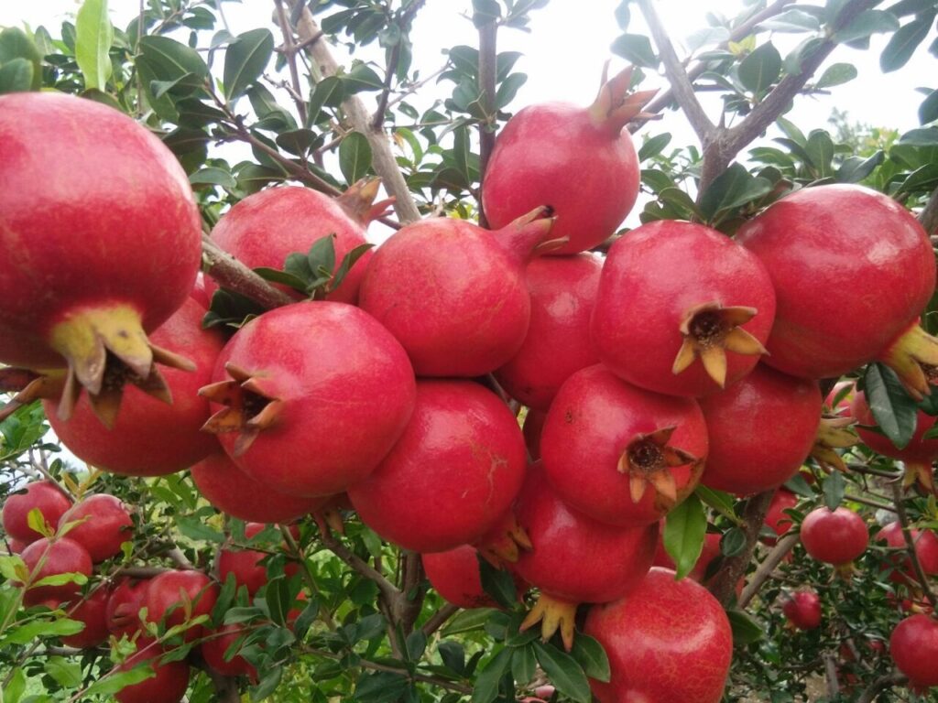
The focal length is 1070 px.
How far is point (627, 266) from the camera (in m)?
0.480
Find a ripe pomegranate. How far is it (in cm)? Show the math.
Pixel: (310, 397)
Edges: (211, 431), (406, 360)
Apparent span = sqrt((406 - 211)^2 + (431 - 360)^2) = 208 px
True span: about 8.4 cm
Distance = focal length * true span / apparent span = 1070 * 8.4 / 208 = 43.2 cm
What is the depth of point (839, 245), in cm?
48.5
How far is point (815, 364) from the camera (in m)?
0.503
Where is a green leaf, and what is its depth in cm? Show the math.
Pixel: (685, 535)
Edges: (680, 578), (692, 494)
Apparent span = sqrt((692 - 680)^2 + (578 - 494)^2) = 85 px
True span: about 4.3 cm
Distance = focal length * true span / apparent span = 1070 * 4.3 / 85 = 54.1 cm
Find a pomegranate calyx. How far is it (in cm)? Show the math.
Pixel: (714, 339)
Edges: (670, 368), (756, 311)
Apparent span = sqrt((756 - 670)^2 + (368 - 311)^2) = 103 px
True span: about 4.3 cm
Distance = focal length * true span / apparent span = 1070 * 4.3 / 103 = 44.7 cm
